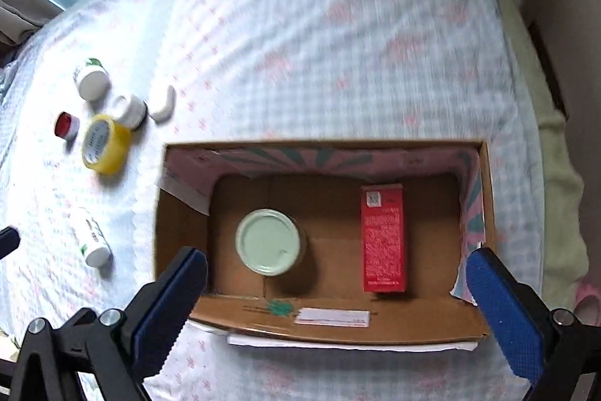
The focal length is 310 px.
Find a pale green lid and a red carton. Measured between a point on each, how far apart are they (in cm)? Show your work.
Pale green lid: at (268, 242), depth ≈ 30.6 cm
Red carton: at (382, 237), depth ≈ 28.7 cm
Offset across the image ≈ 11.4 cm
Depth offset = 30.6 - 28.7 = 1.9 cm
Distance = sqrt(offset across the image^2 + depth offset^2) = sqrt(11.4^2 + 1.9^2) = 11.6 cm
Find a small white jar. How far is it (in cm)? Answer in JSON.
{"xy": [129, 109], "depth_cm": 39.0}
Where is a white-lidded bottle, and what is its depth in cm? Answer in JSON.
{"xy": [92, 81], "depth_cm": 42.8}
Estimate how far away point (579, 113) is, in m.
0.43
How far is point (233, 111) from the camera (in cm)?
39.6
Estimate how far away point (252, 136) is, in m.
0.38
